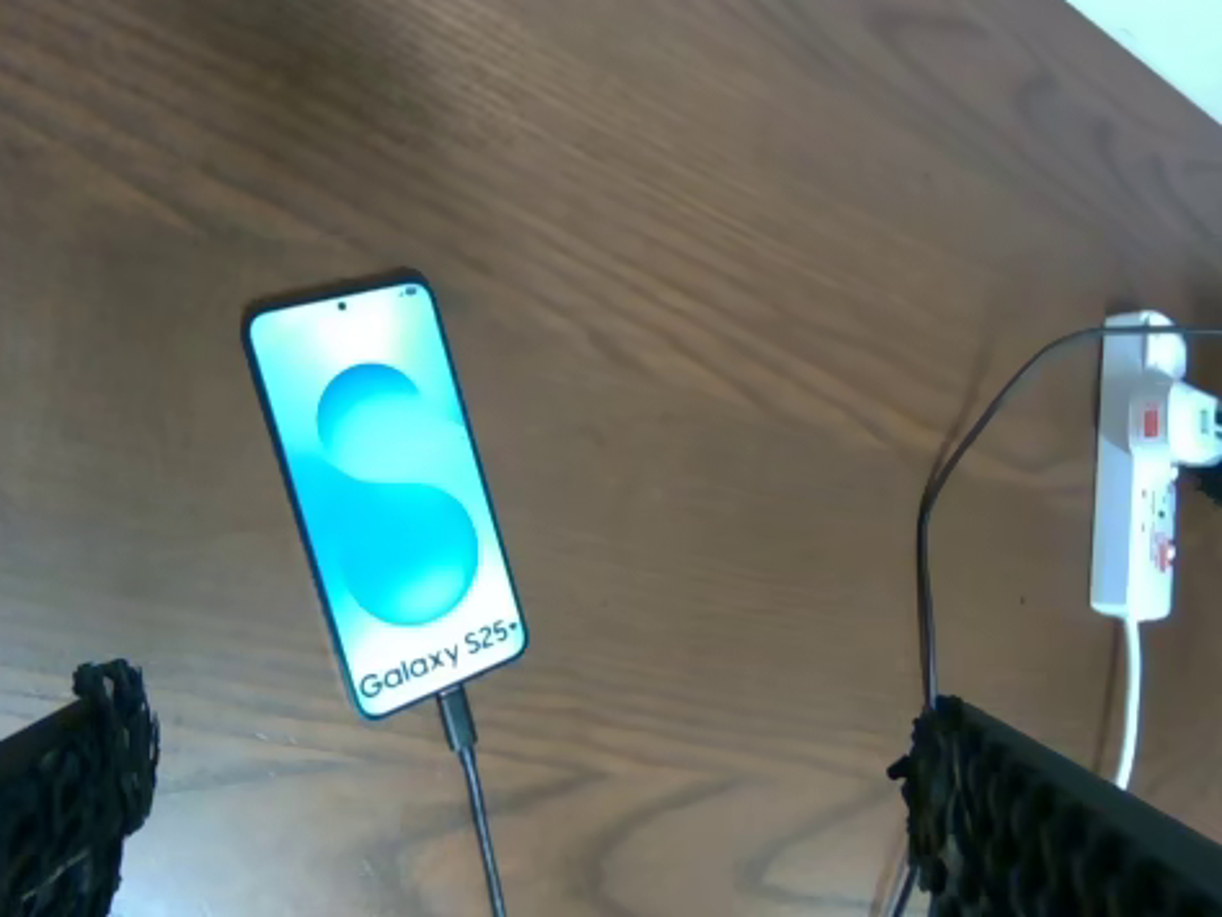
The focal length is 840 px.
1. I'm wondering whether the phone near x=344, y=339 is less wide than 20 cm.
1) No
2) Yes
2
